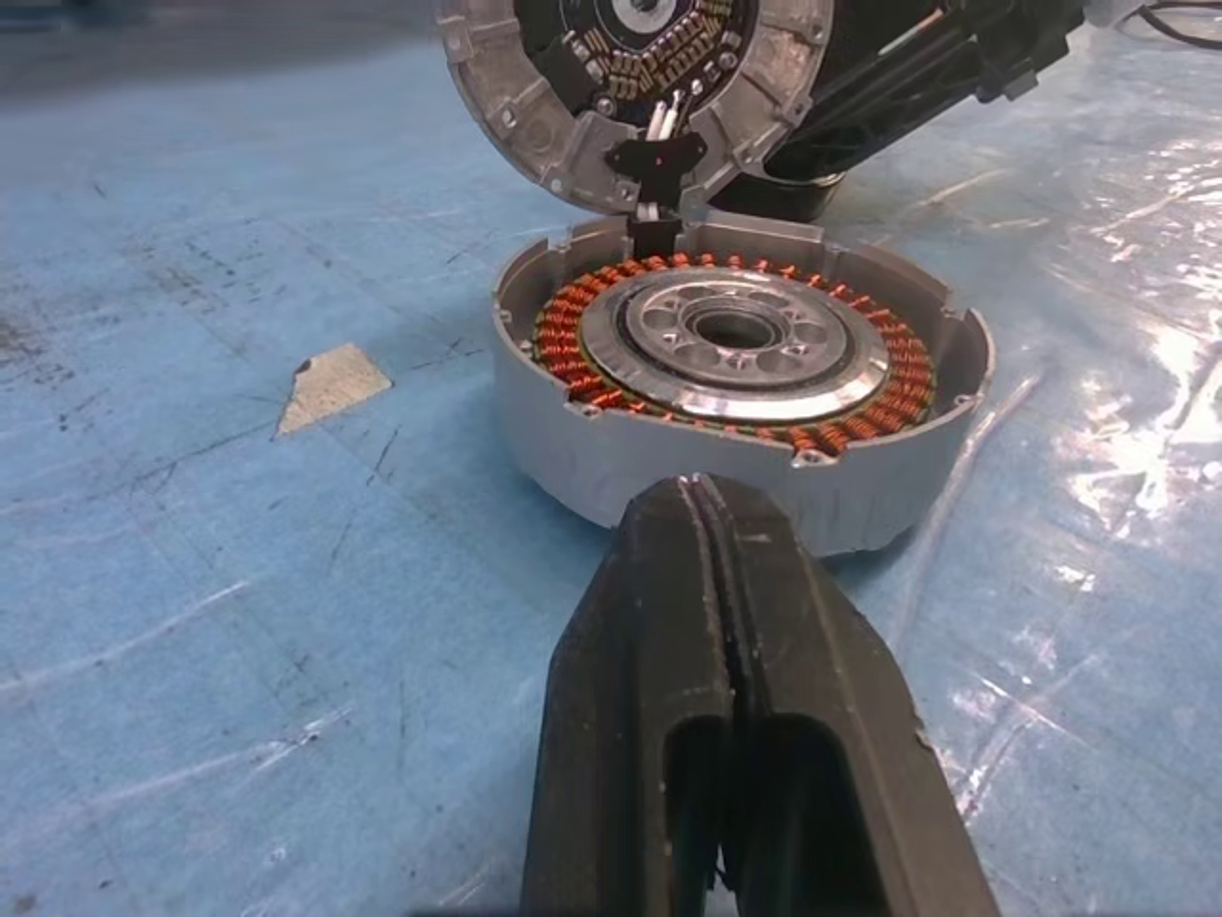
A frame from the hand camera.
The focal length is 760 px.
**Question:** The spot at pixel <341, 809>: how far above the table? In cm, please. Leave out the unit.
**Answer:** 0.0

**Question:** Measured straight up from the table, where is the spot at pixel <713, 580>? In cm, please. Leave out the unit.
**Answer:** 4.5

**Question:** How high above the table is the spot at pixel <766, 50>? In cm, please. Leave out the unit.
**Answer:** 6.5

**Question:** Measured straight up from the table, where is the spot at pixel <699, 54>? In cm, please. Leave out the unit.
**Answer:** 6.4

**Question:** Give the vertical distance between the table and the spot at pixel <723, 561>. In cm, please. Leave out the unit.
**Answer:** 4.5

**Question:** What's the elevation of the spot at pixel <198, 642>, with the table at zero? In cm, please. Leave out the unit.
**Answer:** 0.0

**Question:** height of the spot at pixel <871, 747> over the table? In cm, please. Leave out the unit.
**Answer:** 4.7

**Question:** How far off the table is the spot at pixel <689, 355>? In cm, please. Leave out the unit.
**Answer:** 2.6

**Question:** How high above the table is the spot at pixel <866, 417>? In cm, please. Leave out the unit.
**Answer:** 2.4

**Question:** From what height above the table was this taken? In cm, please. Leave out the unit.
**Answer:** 10.1

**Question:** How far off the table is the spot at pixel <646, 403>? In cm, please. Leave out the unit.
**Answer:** 2.5

